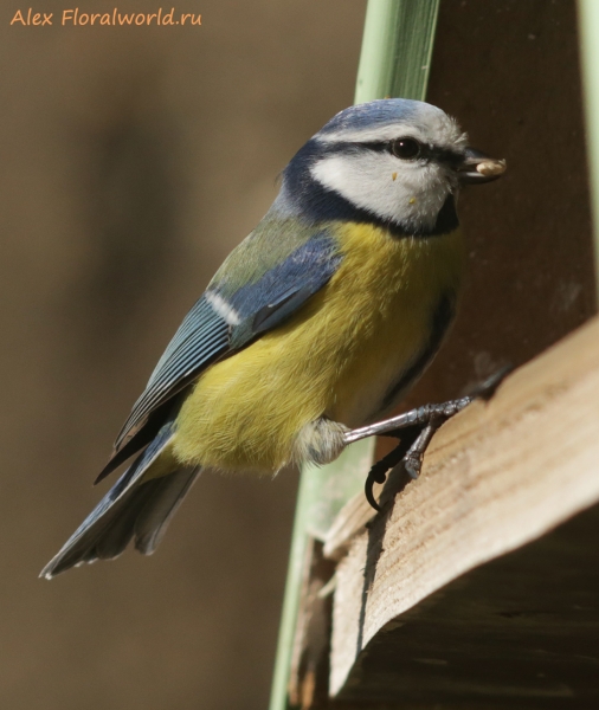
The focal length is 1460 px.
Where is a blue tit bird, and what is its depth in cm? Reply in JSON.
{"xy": [301, 318], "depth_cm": 24.5}
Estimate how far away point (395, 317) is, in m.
0.24
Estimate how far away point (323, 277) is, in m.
0.24
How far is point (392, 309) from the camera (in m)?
0.24
